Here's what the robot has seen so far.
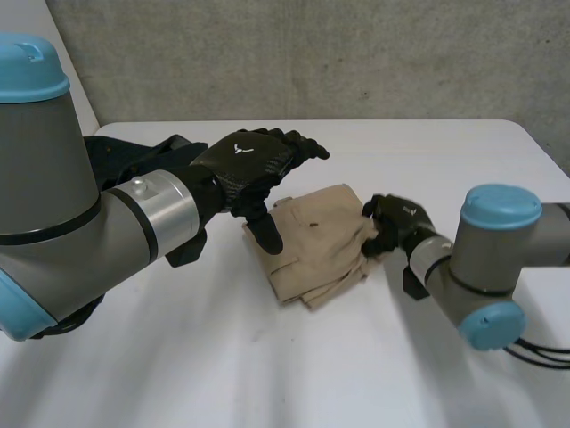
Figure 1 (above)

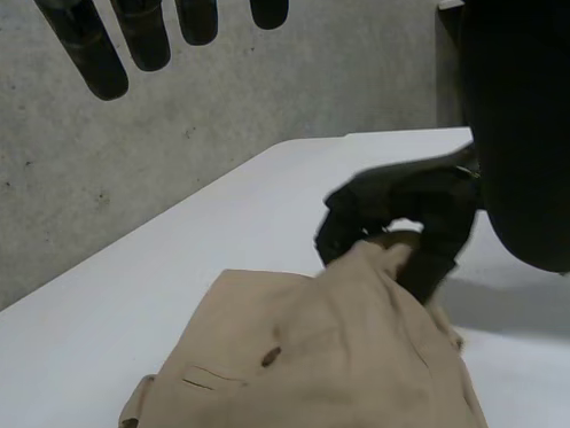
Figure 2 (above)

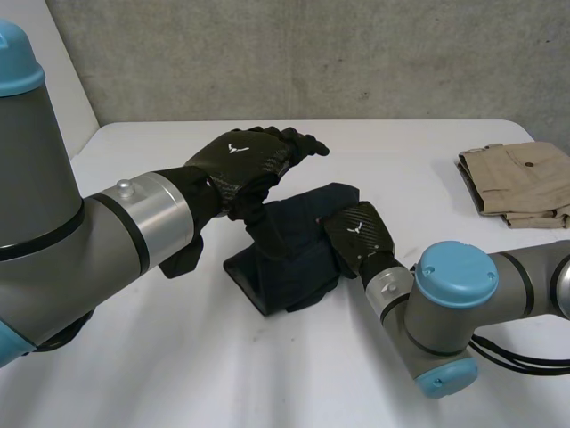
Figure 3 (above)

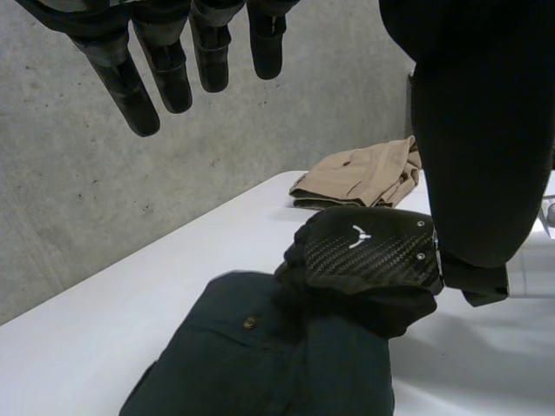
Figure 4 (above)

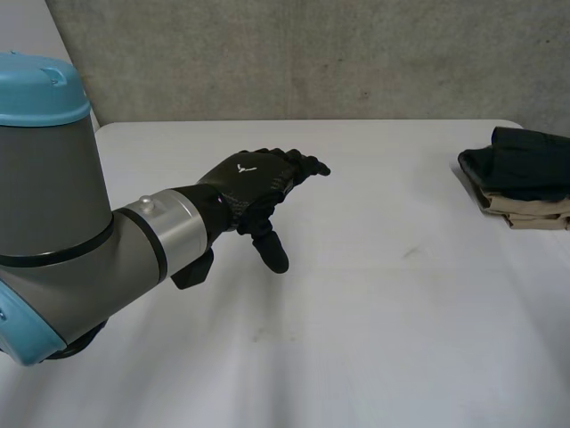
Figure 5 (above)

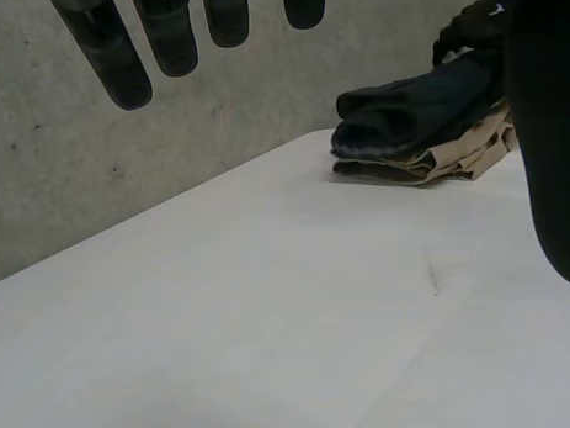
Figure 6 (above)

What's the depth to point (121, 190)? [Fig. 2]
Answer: 74.3 cm.
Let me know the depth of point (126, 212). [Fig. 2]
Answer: 75.2 cm.
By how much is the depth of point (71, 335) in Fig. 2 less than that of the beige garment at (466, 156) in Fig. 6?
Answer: 9.5 cm.
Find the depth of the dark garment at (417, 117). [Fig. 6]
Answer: 57.6 cm.
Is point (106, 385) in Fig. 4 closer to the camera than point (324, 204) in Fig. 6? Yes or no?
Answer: Yes.
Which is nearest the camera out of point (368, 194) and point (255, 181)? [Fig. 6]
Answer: Point (368, 194).
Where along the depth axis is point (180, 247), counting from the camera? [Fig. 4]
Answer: 68.6 cm.
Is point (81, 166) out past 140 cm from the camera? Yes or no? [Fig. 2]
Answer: No.
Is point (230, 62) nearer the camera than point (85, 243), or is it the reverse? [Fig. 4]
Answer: Point (85, 243).
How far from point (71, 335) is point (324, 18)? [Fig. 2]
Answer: 94.5 cm.
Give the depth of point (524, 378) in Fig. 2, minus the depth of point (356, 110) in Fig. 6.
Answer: -36.1 cm.
